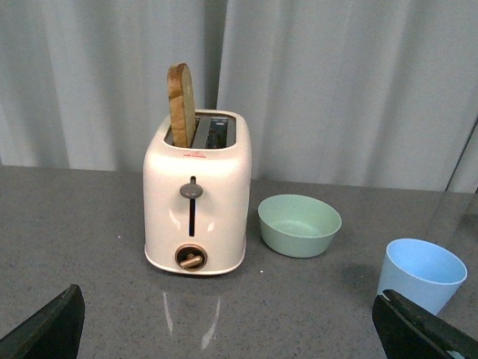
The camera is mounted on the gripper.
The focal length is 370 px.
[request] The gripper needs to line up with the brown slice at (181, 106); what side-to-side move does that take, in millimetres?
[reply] 21 millimetres left.
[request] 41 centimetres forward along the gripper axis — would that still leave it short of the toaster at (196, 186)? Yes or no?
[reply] No.
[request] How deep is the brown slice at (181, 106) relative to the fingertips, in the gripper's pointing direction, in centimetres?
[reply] 37 centimetres.
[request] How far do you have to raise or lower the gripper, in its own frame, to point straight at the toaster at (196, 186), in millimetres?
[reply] 88 millimetres down.
